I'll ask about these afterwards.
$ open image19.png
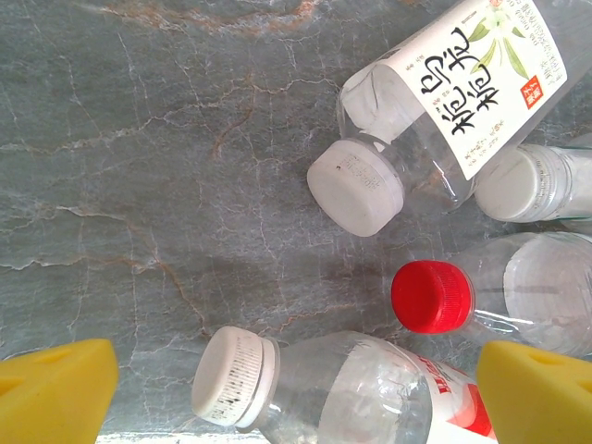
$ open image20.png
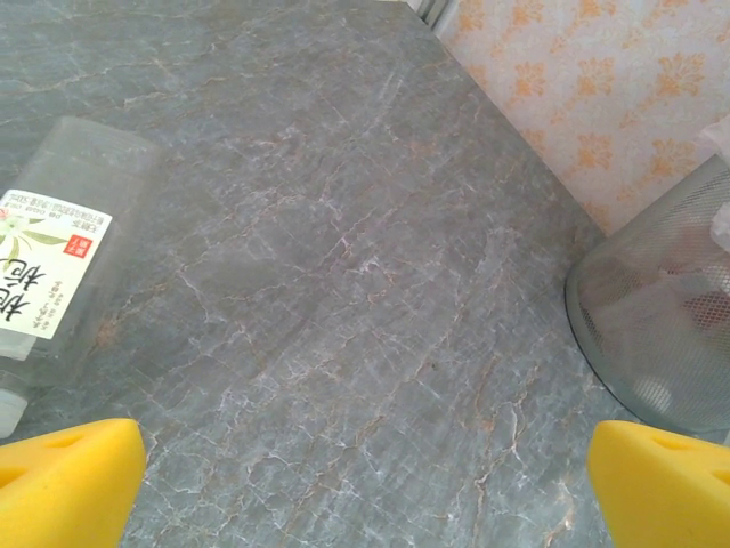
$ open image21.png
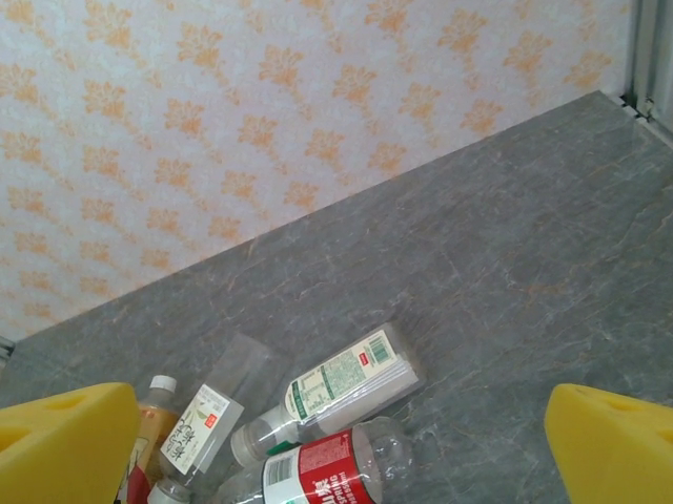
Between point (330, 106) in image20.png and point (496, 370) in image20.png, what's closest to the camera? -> Point (496, 370) in image20.png, by the look of it.
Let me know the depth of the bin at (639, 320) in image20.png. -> Approximately 0.404 metres.
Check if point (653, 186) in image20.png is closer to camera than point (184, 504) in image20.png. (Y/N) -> N.
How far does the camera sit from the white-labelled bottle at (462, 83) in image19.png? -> Maybe 0.147 metres.
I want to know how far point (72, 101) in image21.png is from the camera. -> About 0.504 metres from the camera.
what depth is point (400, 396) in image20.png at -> That's 0.339 metres.
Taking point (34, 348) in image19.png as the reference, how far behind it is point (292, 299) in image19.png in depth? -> Looks like 0.039 metres.
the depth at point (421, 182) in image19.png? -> That's 0.148 metres.
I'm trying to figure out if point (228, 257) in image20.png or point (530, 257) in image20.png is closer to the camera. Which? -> I'd say point (228, 257) in image20.png.
